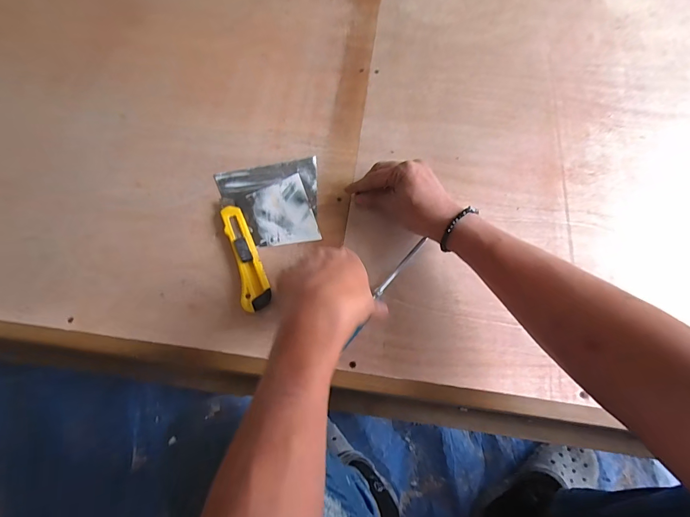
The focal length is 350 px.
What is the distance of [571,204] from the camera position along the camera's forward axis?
1.596 ft

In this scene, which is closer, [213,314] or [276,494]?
[276,494]

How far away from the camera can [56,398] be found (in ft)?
2.43

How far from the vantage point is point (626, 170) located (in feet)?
1.66

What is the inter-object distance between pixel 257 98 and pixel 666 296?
640 mm

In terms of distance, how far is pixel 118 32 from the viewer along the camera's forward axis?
0.56 meters

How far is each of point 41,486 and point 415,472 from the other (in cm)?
74.4

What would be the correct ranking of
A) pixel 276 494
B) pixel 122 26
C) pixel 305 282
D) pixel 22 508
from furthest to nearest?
pixel 22 508 → pixel 122 26 → pixel 305 282 → pixel 276 494

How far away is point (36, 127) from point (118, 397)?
541mm

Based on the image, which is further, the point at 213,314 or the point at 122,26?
the point at 122,26

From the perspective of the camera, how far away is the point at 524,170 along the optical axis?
0.51 metres

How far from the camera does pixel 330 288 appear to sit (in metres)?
0.28

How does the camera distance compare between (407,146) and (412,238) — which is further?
(407,146)

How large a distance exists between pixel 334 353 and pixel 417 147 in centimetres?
36.9

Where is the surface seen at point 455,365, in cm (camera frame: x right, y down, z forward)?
(12.9, 12.6, 40.6)

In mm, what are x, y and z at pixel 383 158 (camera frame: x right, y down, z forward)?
(57, -148, 513)

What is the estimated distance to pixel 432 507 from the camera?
0.67 m

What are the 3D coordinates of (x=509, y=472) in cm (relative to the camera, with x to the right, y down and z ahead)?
(32.4, 42.3, 68.5)

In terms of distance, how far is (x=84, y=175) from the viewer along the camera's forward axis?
484 millimetres

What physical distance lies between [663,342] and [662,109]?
0.51 m

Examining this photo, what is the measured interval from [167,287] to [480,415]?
1.376 ft

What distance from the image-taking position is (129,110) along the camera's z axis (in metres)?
0.53

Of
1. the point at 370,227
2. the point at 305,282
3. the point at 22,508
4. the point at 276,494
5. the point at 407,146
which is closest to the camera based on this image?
the point at 276,494
